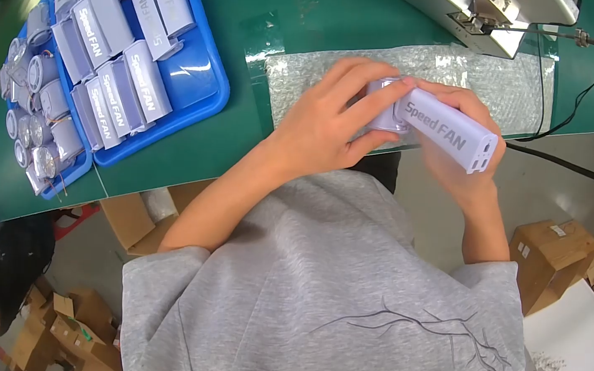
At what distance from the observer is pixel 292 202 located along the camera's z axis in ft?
1.200

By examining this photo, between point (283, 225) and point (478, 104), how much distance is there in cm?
24.3

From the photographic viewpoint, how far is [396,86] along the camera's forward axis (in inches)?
7.80

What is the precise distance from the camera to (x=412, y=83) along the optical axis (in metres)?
0.200

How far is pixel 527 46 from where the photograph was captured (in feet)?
0.699

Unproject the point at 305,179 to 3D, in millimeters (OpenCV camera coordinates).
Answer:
(12, -9, 377)

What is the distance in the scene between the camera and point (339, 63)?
0.214m

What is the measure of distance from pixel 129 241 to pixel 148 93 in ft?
2.608

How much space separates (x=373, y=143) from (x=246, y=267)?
7.28 inches

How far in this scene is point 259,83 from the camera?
0.275 meters

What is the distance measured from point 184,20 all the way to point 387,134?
250mm

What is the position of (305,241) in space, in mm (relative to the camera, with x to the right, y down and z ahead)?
(8, 58, 259)

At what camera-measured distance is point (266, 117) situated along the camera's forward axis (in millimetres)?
294

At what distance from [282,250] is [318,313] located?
0.104 m

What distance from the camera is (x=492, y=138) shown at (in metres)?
0.141

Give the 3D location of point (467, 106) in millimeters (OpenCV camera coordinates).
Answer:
(131, -62, 162)

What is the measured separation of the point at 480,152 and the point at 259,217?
0.294 metres

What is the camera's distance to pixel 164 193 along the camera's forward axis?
1.009 m
